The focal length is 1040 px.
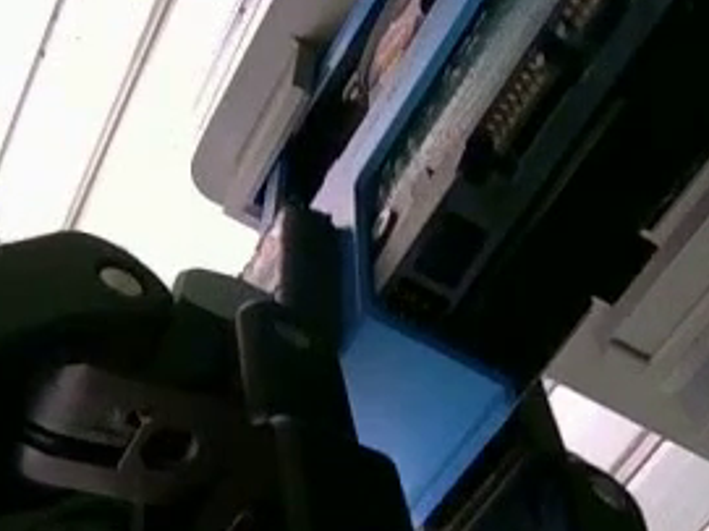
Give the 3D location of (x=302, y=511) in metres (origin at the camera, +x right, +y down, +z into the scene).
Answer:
(-0.004, 0.020, 0.083)

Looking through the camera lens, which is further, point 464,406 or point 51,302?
point 464,406

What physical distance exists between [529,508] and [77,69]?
0.18 m

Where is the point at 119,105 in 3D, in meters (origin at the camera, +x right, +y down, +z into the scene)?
(-0.060, -0.040, 0.266)

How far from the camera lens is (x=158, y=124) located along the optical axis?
268 mm

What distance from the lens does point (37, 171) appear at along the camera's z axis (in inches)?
10.76

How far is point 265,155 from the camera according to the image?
0.25m

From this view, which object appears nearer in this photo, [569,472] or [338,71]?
[569,472]

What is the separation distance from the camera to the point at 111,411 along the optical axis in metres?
0.10

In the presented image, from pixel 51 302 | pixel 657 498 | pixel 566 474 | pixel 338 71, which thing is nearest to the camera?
pixel 51 302

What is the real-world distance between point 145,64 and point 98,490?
177 mm

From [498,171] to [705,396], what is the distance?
7.30 inches

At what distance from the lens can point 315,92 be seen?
237 millimetres

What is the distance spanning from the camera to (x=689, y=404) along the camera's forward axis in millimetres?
284

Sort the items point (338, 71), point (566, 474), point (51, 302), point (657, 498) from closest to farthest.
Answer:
point (51, 302) < point (566, 474) < point (338, 71) < point (657, 498)

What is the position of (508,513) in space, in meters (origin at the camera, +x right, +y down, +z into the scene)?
(0.019, 0.030, 0.125)

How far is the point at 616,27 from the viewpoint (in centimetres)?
11.2

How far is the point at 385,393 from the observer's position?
0.12 metres

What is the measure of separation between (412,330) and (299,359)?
0.02 metres

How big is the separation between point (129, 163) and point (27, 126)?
0.03 metres

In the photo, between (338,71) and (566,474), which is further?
(338,71)

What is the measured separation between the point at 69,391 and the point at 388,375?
4.0 centimetres

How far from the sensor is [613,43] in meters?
0.11
